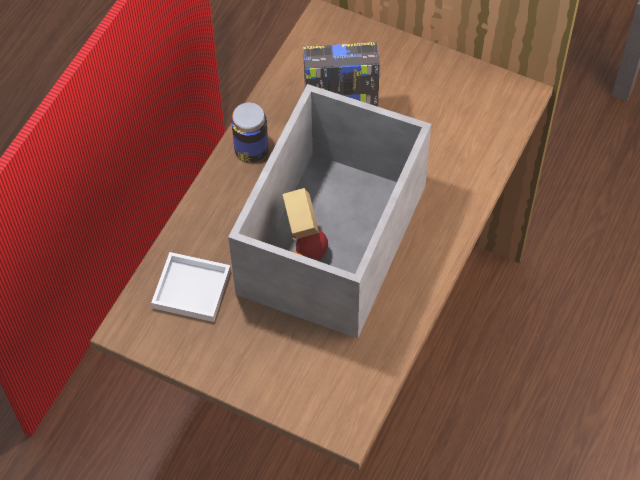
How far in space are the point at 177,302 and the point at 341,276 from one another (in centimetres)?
39.4

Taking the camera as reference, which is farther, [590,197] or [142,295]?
[590,197]

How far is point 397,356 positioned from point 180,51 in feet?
3.47

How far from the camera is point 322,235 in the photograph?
2789 millimetres

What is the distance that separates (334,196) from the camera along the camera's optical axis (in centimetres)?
290.6

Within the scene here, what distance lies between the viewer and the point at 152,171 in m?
3.51

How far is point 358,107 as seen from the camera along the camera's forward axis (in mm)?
2757

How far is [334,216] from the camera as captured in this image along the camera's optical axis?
9.451 feet

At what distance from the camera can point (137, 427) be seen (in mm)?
3459

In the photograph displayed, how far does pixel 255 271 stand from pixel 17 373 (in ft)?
2.72

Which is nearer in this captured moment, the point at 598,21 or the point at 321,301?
the point at 321,301

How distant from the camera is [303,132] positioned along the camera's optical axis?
282.5 cm

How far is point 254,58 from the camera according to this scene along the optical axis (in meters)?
4.05

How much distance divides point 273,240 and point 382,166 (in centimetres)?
27.2

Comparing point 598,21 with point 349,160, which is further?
point 598,21

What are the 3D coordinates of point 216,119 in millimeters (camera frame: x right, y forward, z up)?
(-278, 3787, 323)

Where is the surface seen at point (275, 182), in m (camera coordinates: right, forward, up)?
(-0.086, 2.744, 0.112)

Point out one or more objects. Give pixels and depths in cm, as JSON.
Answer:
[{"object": "tray", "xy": [191, 287], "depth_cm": 279.8}, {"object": "box", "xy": [300, 213], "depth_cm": 272.6}]
